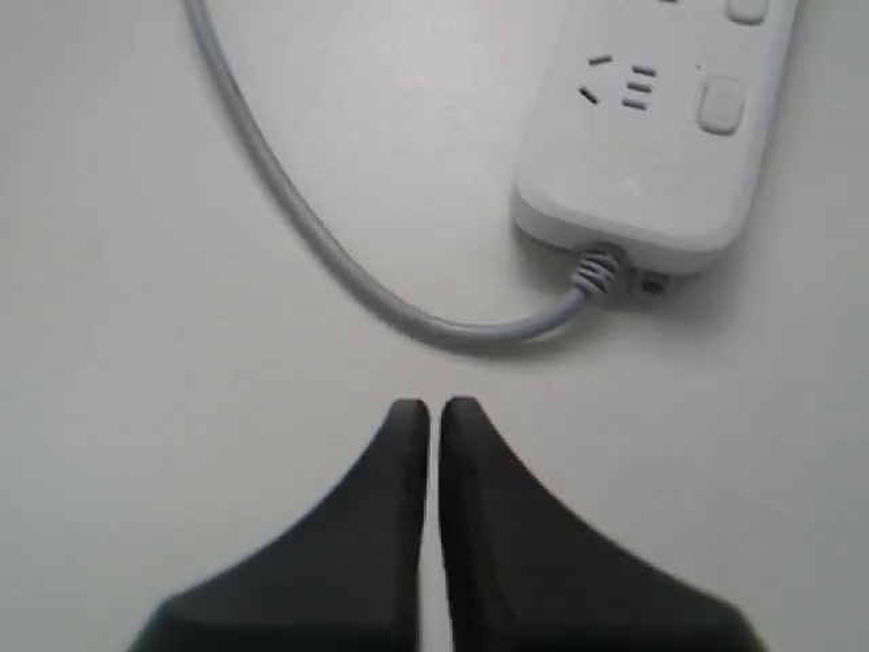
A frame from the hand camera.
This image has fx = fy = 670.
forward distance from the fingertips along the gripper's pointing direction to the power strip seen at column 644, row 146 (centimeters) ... 11
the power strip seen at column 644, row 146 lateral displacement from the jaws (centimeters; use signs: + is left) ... -6
